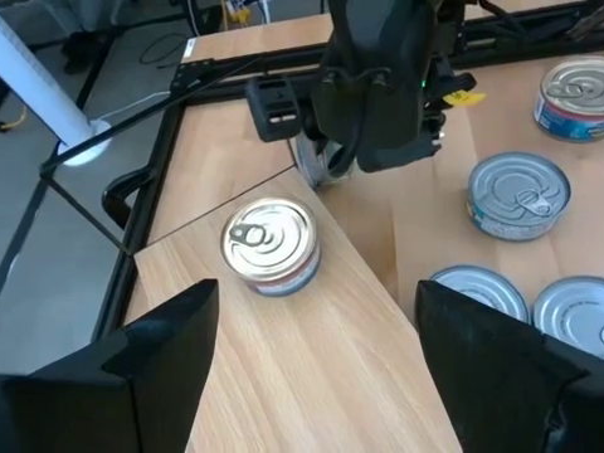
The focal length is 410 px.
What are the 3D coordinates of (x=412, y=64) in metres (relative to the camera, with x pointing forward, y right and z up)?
(0.210, 0.055, 0.082)

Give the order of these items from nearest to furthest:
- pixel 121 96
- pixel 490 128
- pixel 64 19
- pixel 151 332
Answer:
pixel 151 332 < pixel 490 128 < pixel 121 96 < pixel 64 19

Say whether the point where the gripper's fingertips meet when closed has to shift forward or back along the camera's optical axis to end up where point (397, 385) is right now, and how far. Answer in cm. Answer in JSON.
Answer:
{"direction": "forward", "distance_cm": 19.1}

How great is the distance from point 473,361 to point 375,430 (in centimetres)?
23.6

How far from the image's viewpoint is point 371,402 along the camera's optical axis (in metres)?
0.297

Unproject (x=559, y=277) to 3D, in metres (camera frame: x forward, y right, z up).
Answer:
(0.366, 0.225, -0.045)

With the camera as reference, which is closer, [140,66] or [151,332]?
[151,332]

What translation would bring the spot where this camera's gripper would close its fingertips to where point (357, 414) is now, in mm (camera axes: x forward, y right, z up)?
(184, 36, -115)

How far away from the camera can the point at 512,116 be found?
471 mm

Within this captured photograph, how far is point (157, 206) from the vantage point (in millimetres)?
500

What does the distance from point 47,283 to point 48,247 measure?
17.9cm

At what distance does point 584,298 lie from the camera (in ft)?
1.061

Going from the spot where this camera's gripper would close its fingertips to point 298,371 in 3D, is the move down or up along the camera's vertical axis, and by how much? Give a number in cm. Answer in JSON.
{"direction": "down", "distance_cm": 9.4}

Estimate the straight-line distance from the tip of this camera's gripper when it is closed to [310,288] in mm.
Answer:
250

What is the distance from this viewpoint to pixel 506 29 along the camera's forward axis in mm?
508

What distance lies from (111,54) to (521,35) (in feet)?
8.157

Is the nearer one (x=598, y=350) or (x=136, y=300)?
(x=598, y=350)

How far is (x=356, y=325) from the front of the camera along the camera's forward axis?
0.332m

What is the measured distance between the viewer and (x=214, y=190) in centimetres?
49.7

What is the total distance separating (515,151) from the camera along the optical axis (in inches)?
16.07

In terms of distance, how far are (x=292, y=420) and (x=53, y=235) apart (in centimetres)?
171.0

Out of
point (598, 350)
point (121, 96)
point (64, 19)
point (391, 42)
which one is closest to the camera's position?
point (391, 42)

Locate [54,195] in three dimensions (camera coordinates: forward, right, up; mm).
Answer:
(1785, -1124, 140)

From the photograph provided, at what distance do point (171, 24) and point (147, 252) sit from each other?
96.40 inches

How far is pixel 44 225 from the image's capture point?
1.693 m

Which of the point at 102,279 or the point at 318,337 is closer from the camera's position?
the point at 318,337

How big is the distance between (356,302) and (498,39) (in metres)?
0.389
